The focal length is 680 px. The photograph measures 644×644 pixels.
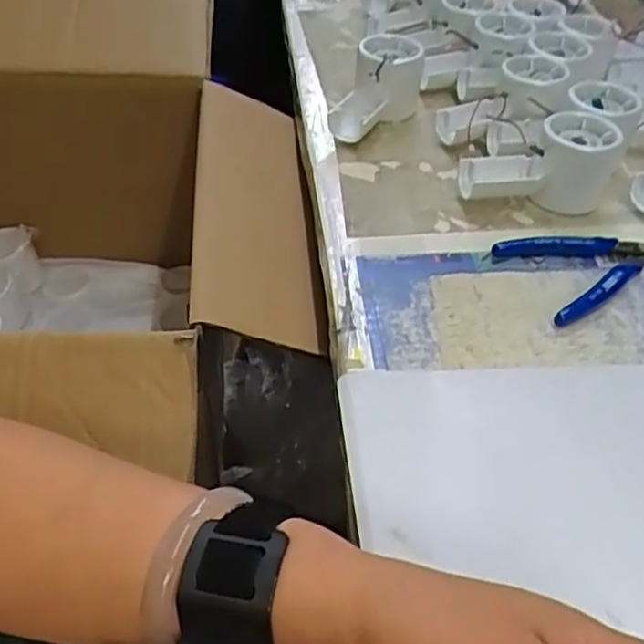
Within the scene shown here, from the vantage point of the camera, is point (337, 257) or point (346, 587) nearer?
point (346, 587)

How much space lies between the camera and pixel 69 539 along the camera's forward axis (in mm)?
261

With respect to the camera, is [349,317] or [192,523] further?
[349,317]

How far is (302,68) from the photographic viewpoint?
0.69m

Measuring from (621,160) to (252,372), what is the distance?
1.619 ft

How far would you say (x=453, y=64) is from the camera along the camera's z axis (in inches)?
25.79

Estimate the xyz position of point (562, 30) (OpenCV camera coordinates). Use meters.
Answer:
(0.228, -0.276, 0.642)

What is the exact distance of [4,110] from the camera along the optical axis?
26.25 inches

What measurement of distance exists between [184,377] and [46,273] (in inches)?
16.93

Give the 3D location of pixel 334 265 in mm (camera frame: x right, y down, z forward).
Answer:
(9, -39, 469)

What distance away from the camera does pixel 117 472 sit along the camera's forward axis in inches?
11.26

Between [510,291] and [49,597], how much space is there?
330mm

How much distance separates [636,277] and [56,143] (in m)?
0.59

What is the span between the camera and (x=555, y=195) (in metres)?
0.51

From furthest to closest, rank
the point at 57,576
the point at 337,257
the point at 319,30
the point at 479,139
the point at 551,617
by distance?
the point at 319,30 → the point at 479,139 → the point at 337,257 → the point at 57,576 → the point at 551,617

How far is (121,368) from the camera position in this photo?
396mm

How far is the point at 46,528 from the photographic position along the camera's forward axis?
0.867 ft

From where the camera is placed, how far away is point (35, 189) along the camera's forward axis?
832mm

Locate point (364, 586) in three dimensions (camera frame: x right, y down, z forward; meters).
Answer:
(0.014, 0.090, 0.231)

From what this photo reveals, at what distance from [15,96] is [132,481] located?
502 mm

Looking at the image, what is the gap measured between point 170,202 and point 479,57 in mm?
434

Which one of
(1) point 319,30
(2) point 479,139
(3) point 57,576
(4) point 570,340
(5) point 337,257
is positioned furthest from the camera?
(1) point 319,30

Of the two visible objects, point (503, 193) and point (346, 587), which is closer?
point (346, 587)
